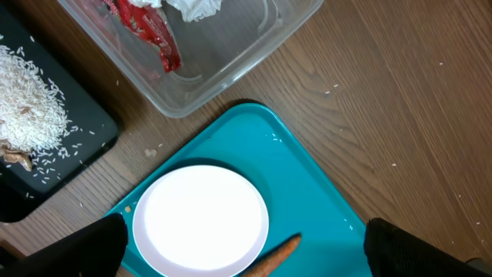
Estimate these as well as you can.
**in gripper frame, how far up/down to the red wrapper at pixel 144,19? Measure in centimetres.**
7.1 up

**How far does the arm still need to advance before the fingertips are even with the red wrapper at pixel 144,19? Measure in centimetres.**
22.1

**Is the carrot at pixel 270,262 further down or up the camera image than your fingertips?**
Down.

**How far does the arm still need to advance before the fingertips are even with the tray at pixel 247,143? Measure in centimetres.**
23.9

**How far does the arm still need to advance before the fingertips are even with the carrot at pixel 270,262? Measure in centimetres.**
18.7

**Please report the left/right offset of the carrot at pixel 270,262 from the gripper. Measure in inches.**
1.4 to the right

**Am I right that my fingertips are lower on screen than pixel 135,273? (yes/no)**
No.

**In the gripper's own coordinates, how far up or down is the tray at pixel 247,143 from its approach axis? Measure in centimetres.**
8.5 down

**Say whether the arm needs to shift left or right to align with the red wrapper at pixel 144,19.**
left

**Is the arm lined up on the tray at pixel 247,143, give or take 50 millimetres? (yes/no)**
No.

